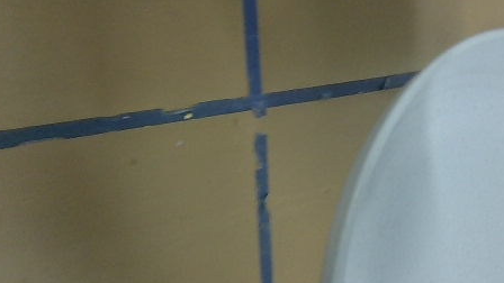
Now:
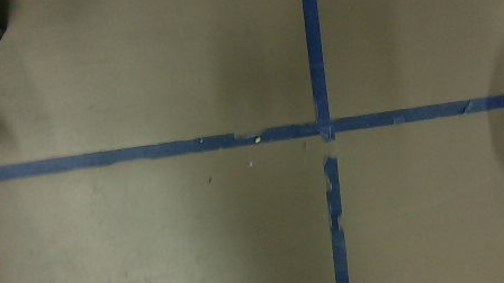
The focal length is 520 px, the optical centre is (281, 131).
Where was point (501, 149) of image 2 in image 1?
hidden
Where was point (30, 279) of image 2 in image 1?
out of view
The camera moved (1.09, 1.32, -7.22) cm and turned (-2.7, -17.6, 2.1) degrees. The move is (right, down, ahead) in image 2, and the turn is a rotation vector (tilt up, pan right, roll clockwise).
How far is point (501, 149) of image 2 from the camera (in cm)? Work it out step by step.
Same point in image 1: hidden, so can't triangulate
Estimated depth ≈ 40.9 cm
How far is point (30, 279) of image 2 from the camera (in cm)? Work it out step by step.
Same point in image 1: out of view, so can't triangulate
Estimated depth ≈ 37.9 cm
